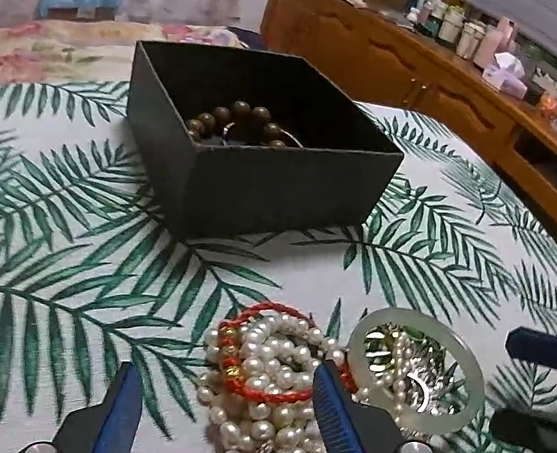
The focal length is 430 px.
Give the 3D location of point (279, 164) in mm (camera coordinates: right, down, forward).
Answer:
(1, -29, 197)

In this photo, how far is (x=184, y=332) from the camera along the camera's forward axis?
6.77 inches

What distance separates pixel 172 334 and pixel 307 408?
0.06 m

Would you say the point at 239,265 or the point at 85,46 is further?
the point at 85,46

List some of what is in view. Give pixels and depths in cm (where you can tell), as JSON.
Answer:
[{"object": "red cord bracelet", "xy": [265, 393]}, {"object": "brown bead bracelet", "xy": [237, 123]}, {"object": "wooden sideboard", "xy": [438, 84], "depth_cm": 136.1}, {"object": "pale green jade bangle", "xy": [421, 372]}]

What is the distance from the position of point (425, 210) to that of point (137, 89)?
0.736 ft

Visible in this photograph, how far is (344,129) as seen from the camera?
10.82 inches

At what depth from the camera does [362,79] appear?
1.65 m

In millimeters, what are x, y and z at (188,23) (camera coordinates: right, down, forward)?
(-427, -1038, 1957)

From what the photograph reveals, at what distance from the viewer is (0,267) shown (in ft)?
0.52

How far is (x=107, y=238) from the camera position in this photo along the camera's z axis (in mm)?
194

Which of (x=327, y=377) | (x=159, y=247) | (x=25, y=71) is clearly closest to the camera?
(x=327, y=377)

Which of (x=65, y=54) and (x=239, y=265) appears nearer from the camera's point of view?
(x=239, y=265)

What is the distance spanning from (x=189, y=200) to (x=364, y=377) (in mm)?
108

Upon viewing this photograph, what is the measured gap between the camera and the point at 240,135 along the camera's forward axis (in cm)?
29.4

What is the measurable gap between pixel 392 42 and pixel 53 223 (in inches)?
62.61

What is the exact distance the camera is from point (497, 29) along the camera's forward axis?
1.33 m

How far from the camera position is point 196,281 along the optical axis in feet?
0.64
